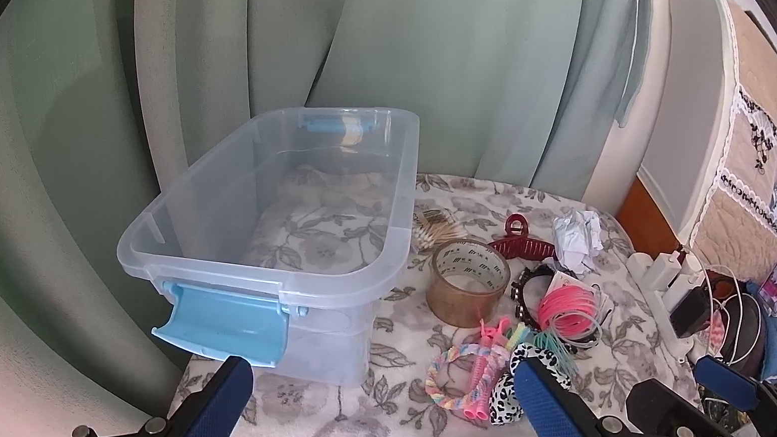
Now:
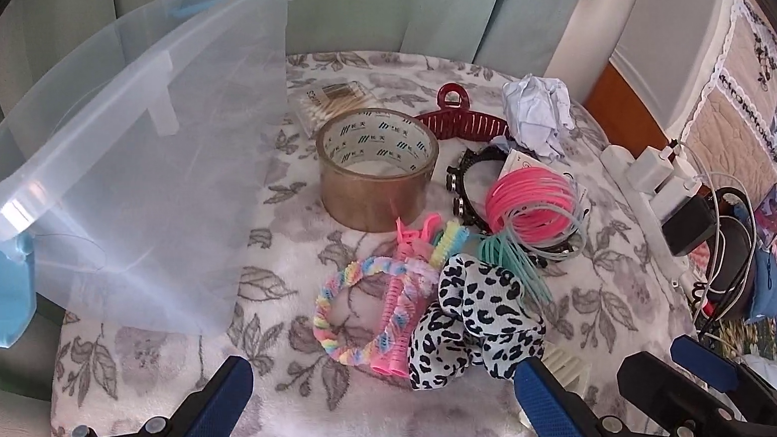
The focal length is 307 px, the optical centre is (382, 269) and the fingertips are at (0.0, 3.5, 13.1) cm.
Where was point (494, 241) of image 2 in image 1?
[543, 335]
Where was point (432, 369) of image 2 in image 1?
[505, 409]
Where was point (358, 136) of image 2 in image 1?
[454, 258]
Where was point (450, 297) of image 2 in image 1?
[518, 366]
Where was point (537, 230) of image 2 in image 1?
[571, 328]
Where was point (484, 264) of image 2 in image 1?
[537, 348]
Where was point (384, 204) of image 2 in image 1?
[473, 310]
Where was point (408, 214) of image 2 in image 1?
[487, 316]
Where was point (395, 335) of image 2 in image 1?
[483, 390]
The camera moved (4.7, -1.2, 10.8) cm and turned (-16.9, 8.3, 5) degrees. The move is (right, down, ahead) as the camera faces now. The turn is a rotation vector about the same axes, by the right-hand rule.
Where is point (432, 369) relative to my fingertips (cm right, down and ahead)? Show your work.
Same point in image 1: (505, 409)
Lens distortion: too large to triangulate
Depth ≈ 14.2 cm
Right of the camera ≈ 2.4 cm
Down from the camera ≈ 4.9 cm
From the fingertips = (right, down, depth) - fingertips = (2.4, 4.9, 14.2) - (0.0, 3.5, 13.1) = (2.4, 1.4, 1.1) cm
Would closing now pinch that exact spot? maybe
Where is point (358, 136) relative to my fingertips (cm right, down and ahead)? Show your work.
Same point in image 1: (454, 258)
Lens distortion: small
Corrected for the turn = (454, 258) rotated by (16.9, -8.3, -5) degrees = (406, 160)
Shift in x = 406 - 358 = 48 px
Pixels from centre = 406 - 382 = 24 px
Depth = (focal length · move right - pixels from centre · move ahead) / shift = (307 · 4.7 - 24 · 10.8) / 48 = (1442.9 - 259.2) / 48 = 1183.7 / 48 = 24.7 cm
Right of the camera ≈ -2.0 cm
Down from the camera ≈ -11.4 cm
From the fingertips = (right, down, depth) - fingertips = (-2.0, -11.4, 24.7) - (0.0, 3.5, 13.1) = (-2.0, -14.9, 11.6) cm
Would closing now pinch that exact spot? no
